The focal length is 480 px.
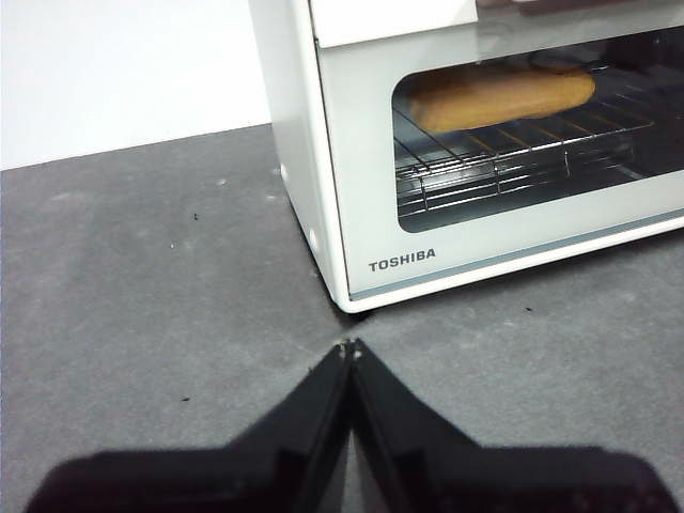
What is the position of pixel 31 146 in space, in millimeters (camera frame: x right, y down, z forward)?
(-435, -151, 666)

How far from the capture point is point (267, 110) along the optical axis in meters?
0.714

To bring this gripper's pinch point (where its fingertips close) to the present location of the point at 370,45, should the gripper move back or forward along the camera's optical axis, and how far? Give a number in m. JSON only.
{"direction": "forward", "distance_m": 0.090}

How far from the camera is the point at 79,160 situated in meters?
0.675

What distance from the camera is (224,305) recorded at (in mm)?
357

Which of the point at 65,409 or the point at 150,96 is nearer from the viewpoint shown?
the point at 65,409

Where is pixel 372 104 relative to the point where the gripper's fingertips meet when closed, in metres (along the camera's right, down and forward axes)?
(0.009, -0.101, 0.105)

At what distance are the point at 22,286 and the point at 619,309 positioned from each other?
0.456 meters

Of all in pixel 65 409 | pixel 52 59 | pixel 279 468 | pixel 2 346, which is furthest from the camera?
pixel 52 59

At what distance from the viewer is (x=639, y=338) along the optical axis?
0.935ft

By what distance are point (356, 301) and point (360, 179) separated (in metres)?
0.078

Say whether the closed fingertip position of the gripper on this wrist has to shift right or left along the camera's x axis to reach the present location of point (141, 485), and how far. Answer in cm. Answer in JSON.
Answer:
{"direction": "left", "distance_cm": 2.3}

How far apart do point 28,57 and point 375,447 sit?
723 mm

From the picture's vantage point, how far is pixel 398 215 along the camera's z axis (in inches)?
10.58

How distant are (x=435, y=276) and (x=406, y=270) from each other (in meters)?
0.019

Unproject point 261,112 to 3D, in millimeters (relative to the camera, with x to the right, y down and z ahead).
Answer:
(-130, -212, 713)

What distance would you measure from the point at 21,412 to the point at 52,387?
2.1 cm

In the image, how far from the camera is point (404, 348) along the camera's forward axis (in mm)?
299

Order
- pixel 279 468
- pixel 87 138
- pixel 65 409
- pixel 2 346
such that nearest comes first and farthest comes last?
1. pixel 279 468
2. pixel 65 409
3. pixel 2 346
4. pixel 87 138

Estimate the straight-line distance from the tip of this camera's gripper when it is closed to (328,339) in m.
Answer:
0.192

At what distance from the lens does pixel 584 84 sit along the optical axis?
0.314 m

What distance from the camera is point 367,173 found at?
24.7 cm

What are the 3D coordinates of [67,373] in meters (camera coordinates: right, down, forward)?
(-0.181, 0.075, 0.313)

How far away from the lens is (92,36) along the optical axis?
2.017 ft

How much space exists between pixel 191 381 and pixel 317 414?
23.1 cm

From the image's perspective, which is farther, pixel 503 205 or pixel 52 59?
pixel 52 59
